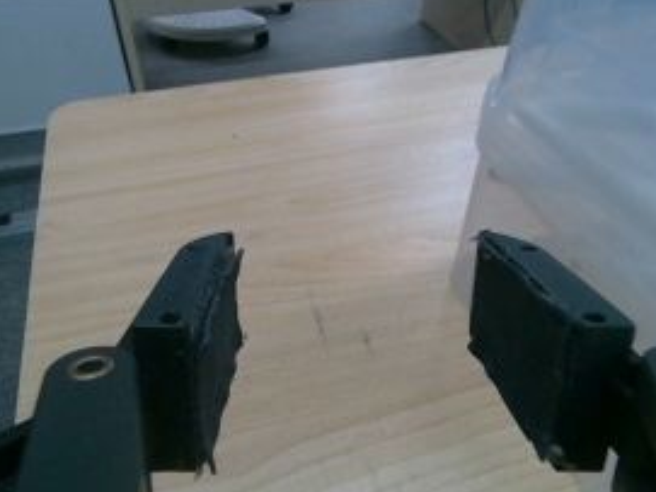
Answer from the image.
* **viewer distance to point column 83, row 318:** 27.4 cm.
* **point column 335, row 64 observed depth:** 182.1 cm.
* **depth to point column 618, row 6:** 16.6 cm.
* **measured depth of point column 463, row 311:** 28.8 cm.
